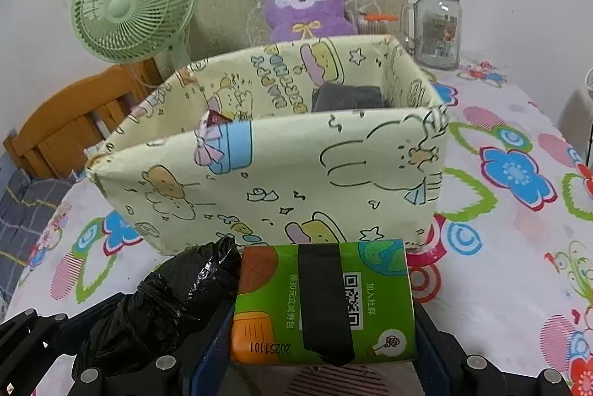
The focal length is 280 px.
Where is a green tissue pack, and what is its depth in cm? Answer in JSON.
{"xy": [323, 299], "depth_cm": 10.5}
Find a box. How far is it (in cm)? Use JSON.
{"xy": [277, 175], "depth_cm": 12.3}
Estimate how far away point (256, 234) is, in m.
0.159
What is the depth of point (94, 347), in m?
0.094
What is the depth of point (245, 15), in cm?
42.4
